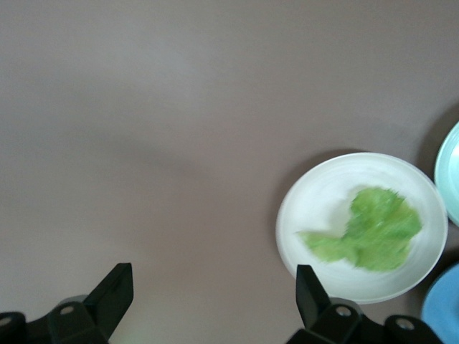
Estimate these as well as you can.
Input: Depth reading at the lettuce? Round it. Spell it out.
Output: Forty centimetres.
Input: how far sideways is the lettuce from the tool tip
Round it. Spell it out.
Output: Twenty-two centimetres right.
